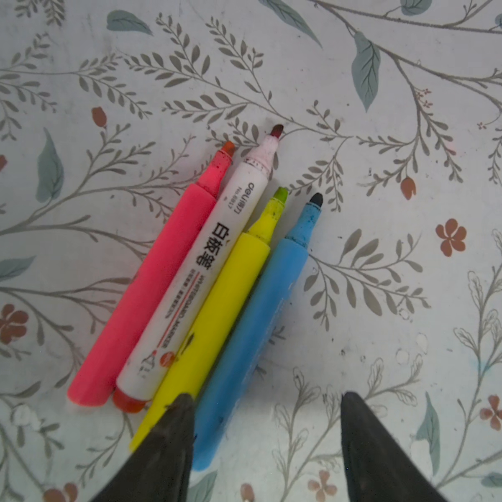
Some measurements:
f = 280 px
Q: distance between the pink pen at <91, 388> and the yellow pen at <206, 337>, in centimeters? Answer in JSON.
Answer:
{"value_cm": 4.6}
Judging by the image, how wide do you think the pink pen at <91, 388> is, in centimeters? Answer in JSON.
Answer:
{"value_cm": 1.3}
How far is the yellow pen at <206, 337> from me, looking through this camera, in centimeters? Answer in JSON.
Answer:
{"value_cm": 11.5}
